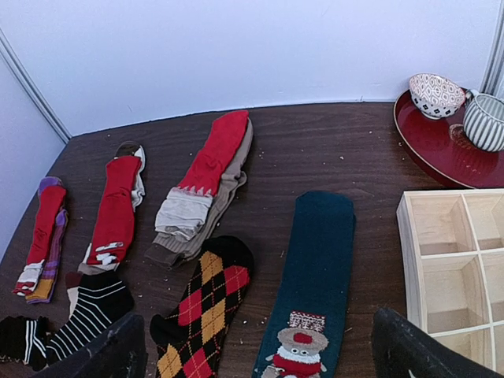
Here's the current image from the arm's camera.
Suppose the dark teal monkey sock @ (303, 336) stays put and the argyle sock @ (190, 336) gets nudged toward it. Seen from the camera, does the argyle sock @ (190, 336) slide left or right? Right.
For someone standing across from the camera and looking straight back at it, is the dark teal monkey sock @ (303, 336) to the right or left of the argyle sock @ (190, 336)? Left.
